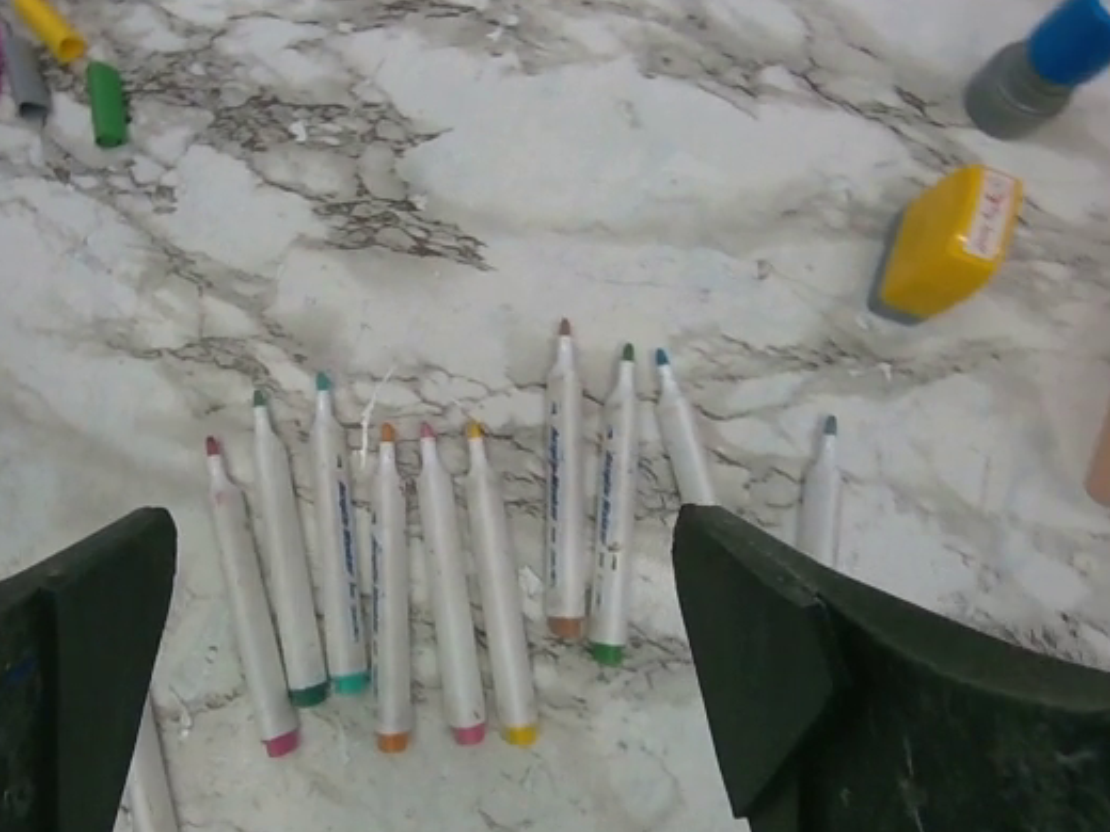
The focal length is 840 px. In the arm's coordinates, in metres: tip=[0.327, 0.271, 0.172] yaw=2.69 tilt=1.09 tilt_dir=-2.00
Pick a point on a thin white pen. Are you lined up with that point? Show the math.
Thin white pen: pixel (462, 681)
Spot straight below the gripper: (454, 558)
Error right in the picture: about 0.002 m
Error up in the picture: about -0.041 m
Picture right, in the arm's axes = (cos(yaw), sin(yaw)) = (cos(2.69), sin(2.69)) = (-0.900, 0.436)
Picture up, in the arm's axes = (-sin(yaw), cos(yaw)) = (-0.436, -0.900)
Move = error right * picture right + error up * picture up = 0.002 * (-0.900, 0.436) + (-0.041) * (-0.436, -0.900) = (0.016, 0.038) m
Goal = tip + move = (0.327, 0.271) + (0.016, 0.038) = (0.343, 0.309) m
Distance to move = sqrt(0.016^2 + 0.038^2) = 0.041 m
Lined up (within 0.02 m)? 0.041 >= 0.02, so no
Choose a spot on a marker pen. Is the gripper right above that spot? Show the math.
Marker pen: pixel (504, 619)
Spot straight below the gripper: (454, 558)
Error right in the picture: about 0.017 m
Error up in the picture: about -0.021 m
Picture right, in the arm's axes = (cos(yaw), sin(yaw)) = (cos(2.69), sin(2.69)) = (-0.900, 0.436)
Picture up, in the arm's axes = (-sin(yaw), cos(yaw)) = (-0.436, -0.900)
Move = error right * picture right + error up * picture up = 0.017 * (-0.900, 0.436) + (-0.021) * (-0.436, -0.900) = (-0.006, 0.026) m
Goal = tip + move = (0.327, 0.271) + (-0.006, 0.026) = (0.321, 0.297) m
Distance to move = sqrt((-0.006)^2 + 0.026^2) = 0.027 m
Lined up (within 0.02 m)? 0.027 >= 0.02, so no
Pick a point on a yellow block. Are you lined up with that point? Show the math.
Yellow block: pixel (955, 233)
Spot straight below the gripper: (454, 558)
Error right in the picture: about 0.160 m
Error up in the picture: about 0.096 m
Picture right, in the arm's axes = (cos(yaw), sin(yaw)) = (cos(2.69), sin(2.69)) = (-0.900, 0.436)
Picture up, in the arm's axes = (-sin(yaw), cos(yaw)) = (-0.436, -0.900)
Move = error right * picture right + error up * picture up = 0.160 * (-0.900, 0.436) + 0.096 * (-0.436, -0.900) = (-0.186, -0.017) m
Goal = tip + move = (0.327, 0.271) + (-0.186, -0.017) = (0.141, 0.254) m
Distance to move = sqrt((-0.186)^2 + (-0.017)^2) = 0.187 m
Lined up (within 0.02 m)? 0.187 >= 0.02, so no
